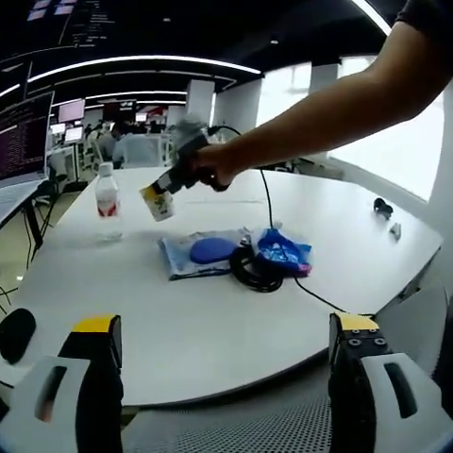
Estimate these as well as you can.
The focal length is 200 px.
1. Suppose a toy car drives from the plastic bottle located at (106, 189) straight to the photo's left side. Does it have to cross the middle of the photo?
No
2. Which side of the plastic bottle located at (106, 189) do I nudge, right or left, so it ends up farther from the middle of the image?
Right
